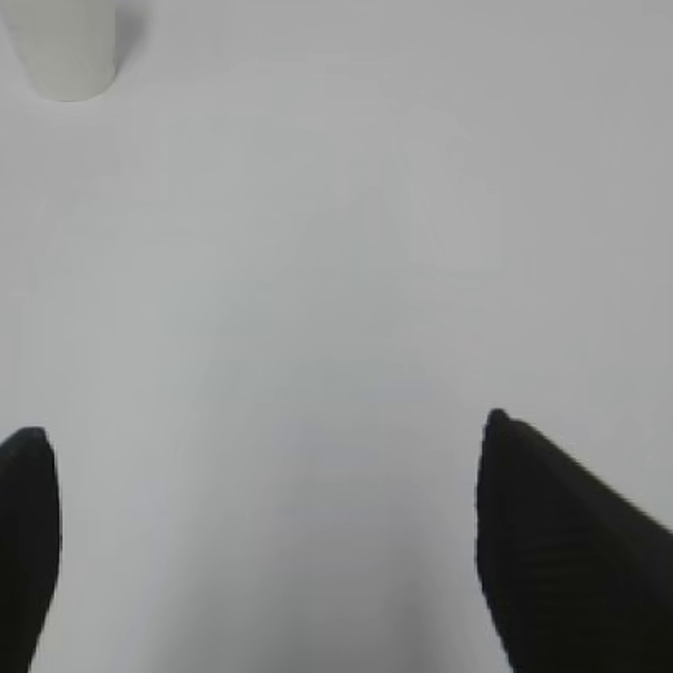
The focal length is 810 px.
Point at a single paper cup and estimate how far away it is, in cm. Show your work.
Location: (56, 15)
Opposite edges: (4, 21), (116, 21)
Size in pixels = 116 - 4 = 112 px
Actual size ≈ 6.2 cm
Distance from the camera = focal length · actual size / size in pixels = 810 · 6.2 / 112 = 44.8 cm
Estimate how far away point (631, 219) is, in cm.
44.8
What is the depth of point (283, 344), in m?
0.385
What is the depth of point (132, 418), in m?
0.356
